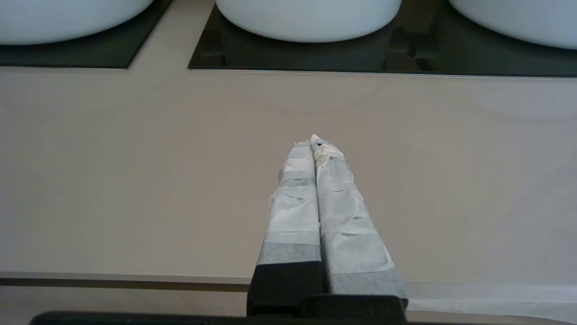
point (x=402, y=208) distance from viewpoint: 0.250 m
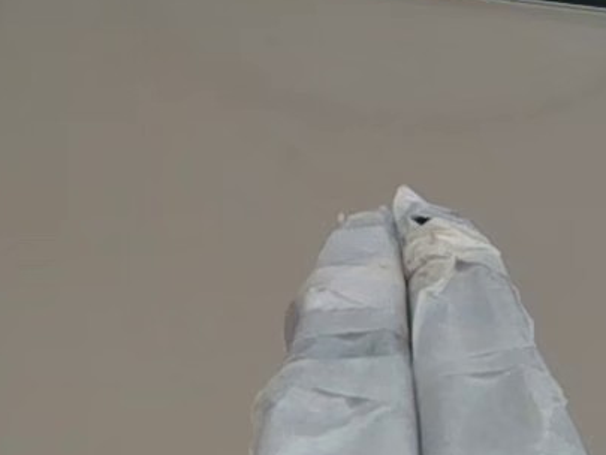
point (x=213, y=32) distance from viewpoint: 0.348 m
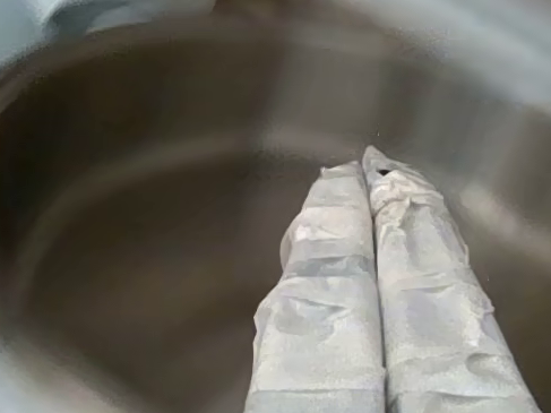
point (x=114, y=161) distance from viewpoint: 0.377 m
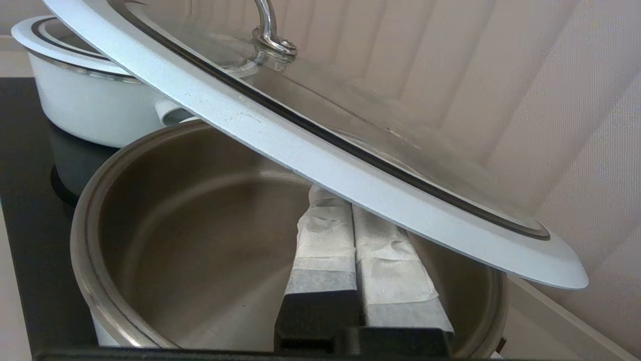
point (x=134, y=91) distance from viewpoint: 0.403 m
